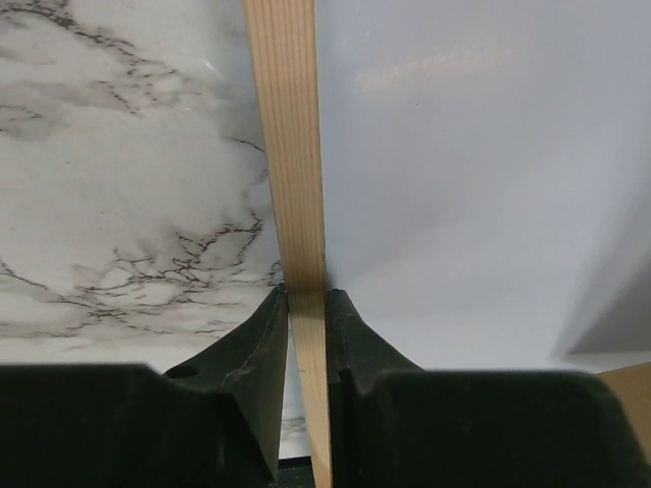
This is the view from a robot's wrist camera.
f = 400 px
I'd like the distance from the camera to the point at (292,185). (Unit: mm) 118 mm
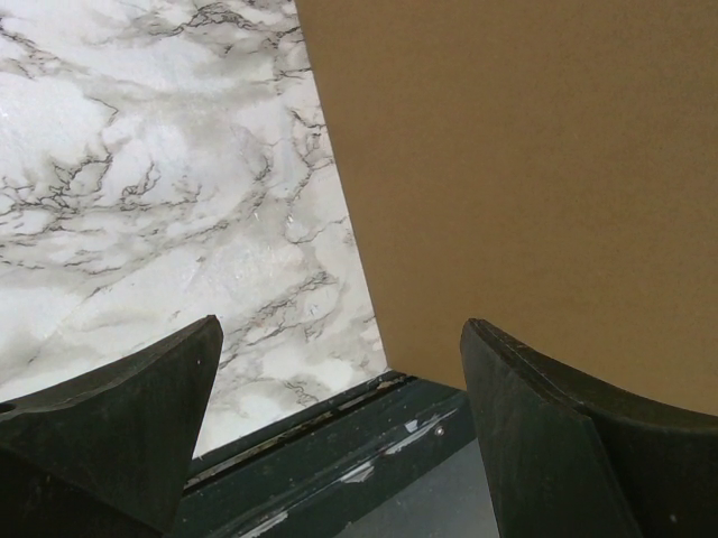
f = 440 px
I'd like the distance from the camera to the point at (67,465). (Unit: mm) 71 mm
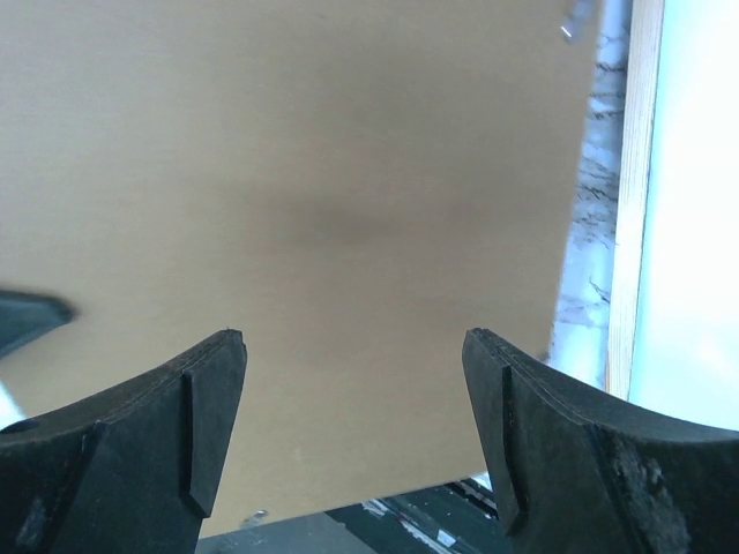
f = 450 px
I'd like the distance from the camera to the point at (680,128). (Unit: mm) 253 mm
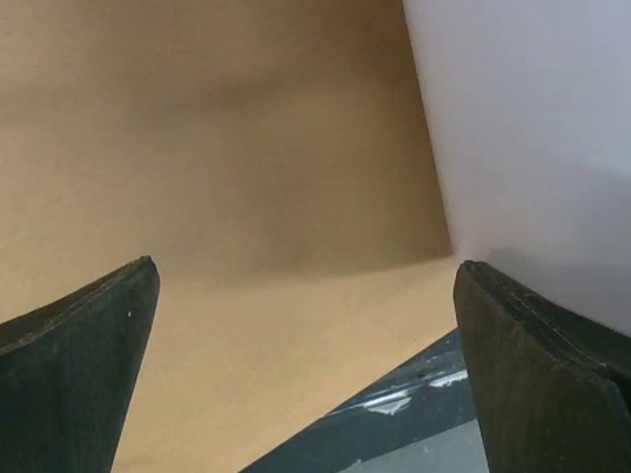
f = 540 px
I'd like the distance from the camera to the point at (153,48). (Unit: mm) 209 mm
